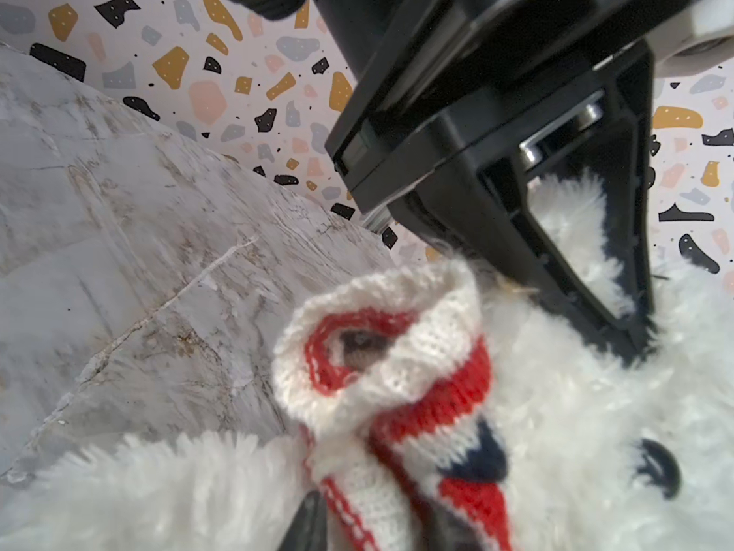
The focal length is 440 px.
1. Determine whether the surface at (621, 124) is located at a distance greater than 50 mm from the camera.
Yes
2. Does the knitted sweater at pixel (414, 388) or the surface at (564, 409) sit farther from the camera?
surface at (564, 409)
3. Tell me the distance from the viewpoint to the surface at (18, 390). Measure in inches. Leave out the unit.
10.6
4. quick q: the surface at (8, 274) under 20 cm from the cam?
No
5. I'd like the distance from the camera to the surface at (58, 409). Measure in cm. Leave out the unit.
27.7
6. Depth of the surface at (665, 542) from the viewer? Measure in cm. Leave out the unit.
9.1
